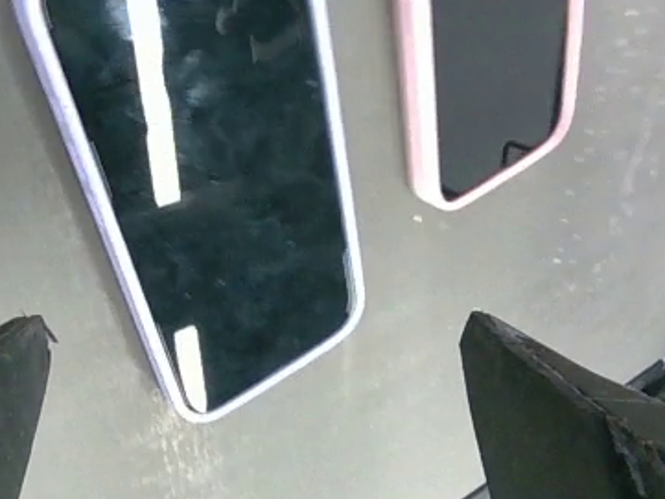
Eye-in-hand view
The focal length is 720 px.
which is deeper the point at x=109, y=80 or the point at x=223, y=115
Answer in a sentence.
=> That's the point at x=223, y=115.
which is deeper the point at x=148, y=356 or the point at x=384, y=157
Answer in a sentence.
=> That's the point at x=384, y=157.
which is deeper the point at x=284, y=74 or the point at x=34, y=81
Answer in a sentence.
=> That's the point at x=284, y=74.
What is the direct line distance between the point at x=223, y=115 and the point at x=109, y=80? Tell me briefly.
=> Estimated: 3.4 cm.
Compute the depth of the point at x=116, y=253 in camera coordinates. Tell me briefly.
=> About 18.3 cm.
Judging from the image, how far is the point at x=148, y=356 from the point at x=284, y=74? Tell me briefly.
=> Roughly 9.0 cm.
